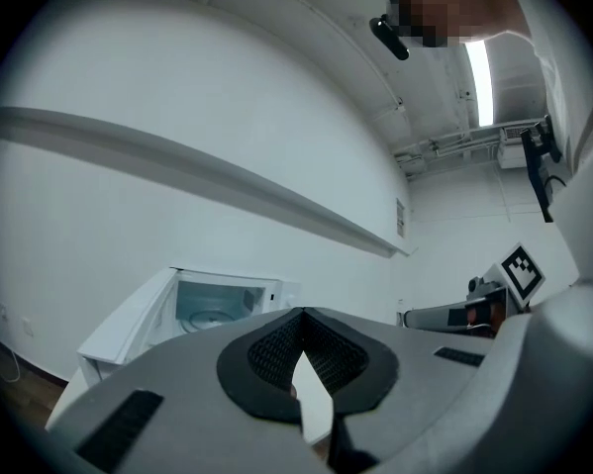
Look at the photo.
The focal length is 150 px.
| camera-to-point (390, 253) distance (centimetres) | 196 |
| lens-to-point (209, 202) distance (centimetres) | 71 |
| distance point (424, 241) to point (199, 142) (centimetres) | 313 |
